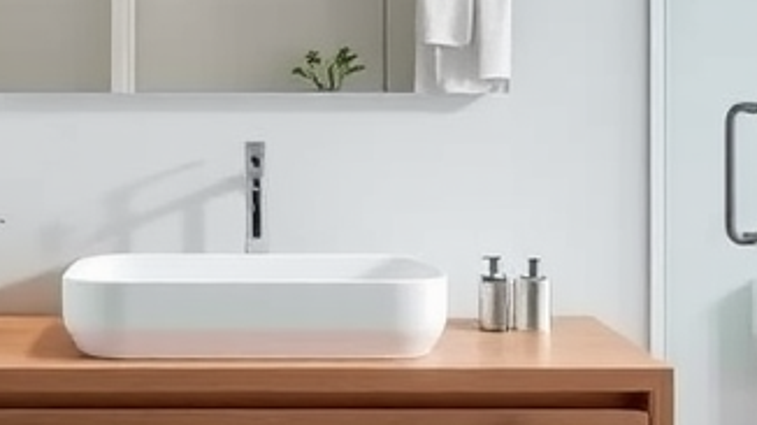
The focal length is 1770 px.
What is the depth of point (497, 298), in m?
3.254
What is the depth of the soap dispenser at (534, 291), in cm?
325.4
